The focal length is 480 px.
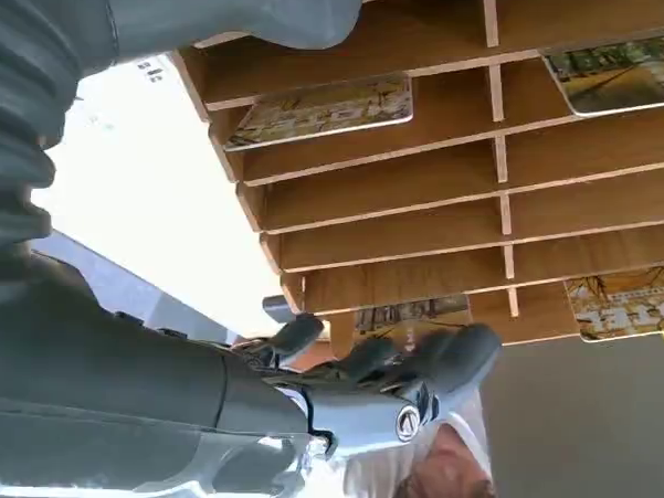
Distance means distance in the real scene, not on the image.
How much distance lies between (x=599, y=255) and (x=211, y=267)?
0.340 m

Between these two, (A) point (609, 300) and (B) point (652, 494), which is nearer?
(A) point (609, 300)

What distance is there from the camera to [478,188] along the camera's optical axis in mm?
180

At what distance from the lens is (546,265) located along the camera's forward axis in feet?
0.671

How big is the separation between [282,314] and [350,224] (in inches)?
12.86

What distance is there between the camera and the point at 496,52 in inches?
5.71

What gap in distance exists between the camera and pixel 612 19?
14.0cm

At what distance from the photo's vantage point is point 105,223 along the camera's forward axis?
0.368m

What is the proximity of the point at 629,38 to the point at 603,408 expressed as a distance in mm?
270

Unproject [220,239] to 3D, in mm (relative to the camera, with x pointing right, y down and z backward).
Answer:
(-90, -8, -401)

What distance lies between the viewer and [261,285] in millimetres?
491

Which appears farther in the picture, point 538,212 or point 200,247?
point 200,247

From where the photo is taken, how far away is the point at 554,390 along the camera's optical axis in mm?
335

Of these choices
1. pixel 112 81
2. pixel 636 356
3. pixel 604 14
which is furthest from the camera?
pixel 636 356

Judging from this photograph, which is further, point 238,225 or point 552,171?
point 238,225

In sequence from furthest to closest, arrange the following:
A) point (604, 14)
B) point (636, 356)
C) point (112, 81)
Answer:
point (636, 356) → point (112, 81) → point (604, 14)

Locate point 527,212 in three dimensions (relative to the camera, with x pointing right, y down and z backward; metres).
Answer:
(0.082, -0.015, -0.193)

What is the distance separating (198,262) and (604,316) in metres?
0.343

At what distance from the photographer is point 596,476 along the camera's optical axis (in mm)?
291

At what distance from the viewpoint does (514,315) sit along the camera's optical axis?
8.74 inches

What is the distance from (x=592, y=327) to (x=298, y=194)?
13.2 cm

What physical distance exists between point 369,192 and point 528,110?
68 millimetres

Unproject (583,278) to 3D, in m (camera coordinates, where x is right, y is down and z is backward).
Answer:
(0.111, 0.013, -0.201)
